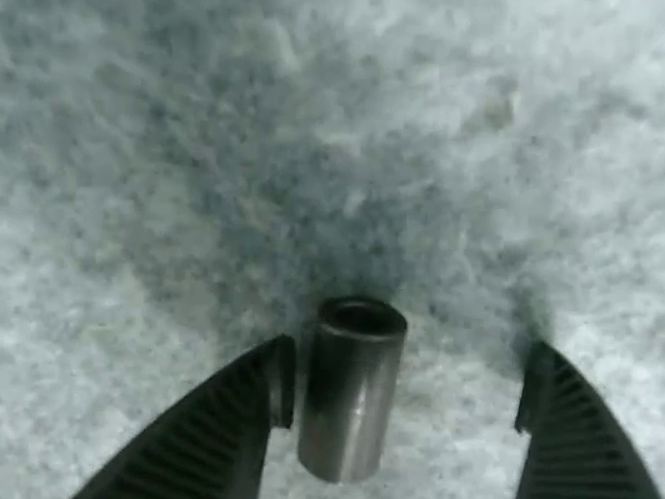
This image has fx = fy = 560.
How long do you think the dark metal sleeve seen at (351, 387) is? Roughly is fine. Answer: around 4 cm
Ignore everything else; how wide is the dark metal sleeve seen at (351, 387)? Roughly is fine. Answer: around 2 cm
